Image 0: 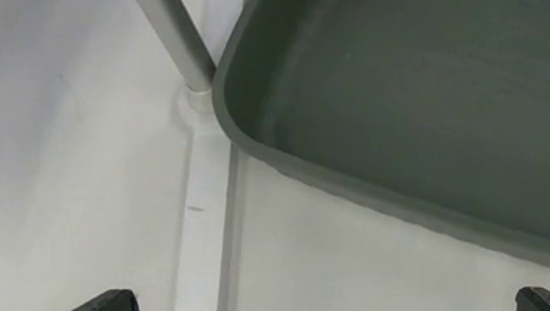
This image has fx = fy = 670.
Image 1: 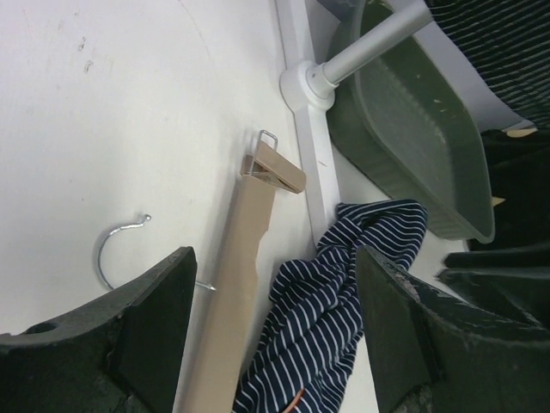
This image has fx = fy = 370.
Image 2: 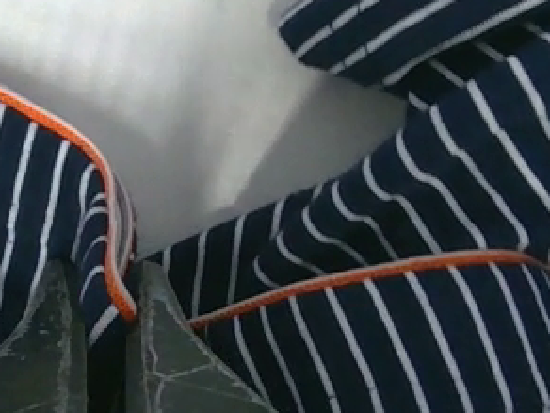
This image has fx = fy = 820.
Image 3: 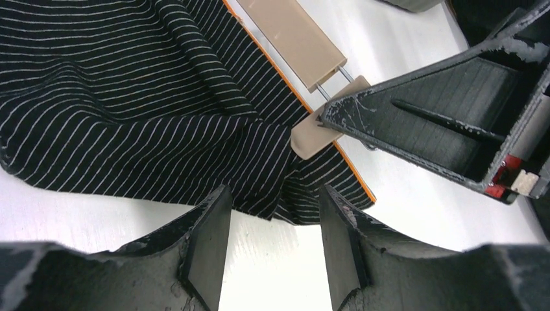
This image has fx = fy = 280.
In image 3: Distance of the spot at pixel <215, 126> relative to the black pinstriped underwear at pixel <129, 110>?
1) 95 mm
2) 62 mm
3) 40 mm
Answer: 2
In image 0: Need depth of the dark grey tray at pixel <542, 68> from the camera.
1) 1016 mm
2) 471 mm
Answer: 2
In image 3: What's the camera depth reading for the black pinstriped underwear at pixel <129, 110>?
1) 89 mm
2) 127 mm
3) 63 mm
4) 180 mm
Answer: 4
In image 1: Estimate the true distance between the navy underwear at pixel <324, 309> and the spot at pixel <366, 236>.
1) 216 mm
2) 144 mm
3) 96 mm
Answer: 3
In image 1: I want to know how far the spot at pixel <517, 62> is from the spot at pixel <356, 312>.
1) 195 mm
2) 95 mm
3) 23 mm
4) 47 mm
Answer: 1
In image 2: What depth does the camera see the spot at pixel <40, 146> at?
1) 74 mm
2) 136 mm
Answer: 2
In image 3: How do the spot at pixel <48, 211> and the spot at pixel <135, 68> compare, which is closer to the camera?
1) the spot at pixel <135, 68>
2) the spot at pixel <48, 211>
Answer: 2
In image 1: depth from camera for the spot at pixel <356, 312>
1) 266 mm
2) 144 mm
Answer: 1
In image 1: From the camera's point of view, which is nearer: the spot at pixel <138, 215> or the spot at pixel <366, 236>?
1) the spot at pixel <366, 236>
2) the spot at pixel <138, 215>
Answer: 2
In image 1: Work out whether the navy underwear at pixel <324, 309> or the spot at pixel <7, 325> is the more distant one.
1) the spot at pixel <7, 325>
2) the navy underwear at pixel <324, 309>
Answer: 2
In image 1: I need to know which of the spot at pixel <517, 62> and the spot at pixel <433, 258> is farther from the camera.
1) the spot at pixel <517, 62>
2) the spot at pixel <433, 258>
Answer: 2
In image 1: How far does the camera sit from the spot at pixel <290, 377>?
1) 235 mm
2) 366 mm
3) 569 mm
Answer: 1
